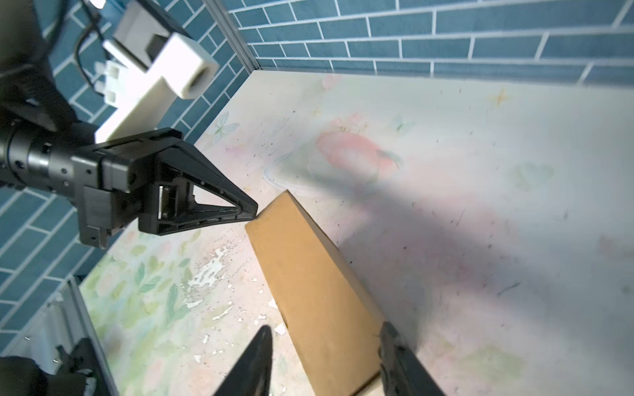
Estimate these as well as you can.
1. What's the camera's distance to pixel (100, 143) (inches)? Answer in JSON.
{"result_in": 5.9}
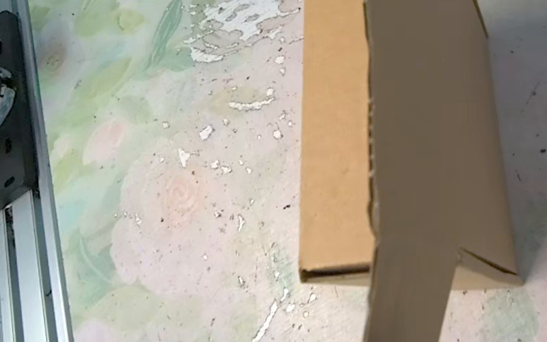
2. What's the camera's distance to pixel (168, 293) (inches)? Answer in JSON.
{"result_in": 14.6}
